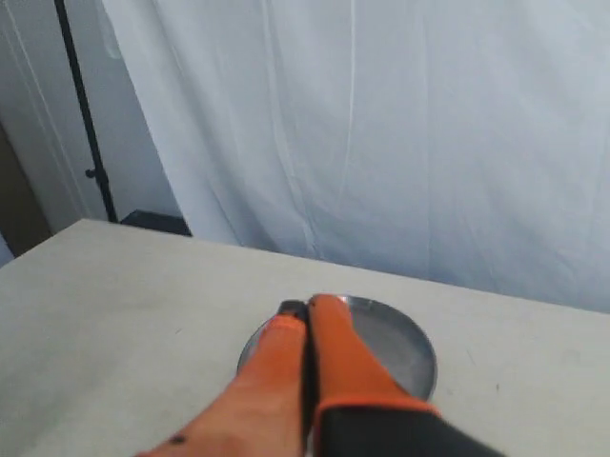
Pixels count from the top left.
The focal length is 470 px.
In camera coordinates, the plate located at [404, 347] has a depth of 653 mm.
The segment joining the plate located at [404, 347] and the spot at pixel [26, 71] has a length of 1458 mm.
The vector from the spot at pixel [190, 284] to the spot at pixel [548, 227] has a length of 617 mm.
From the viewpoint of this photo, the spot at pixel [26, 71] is 1494 mm away.
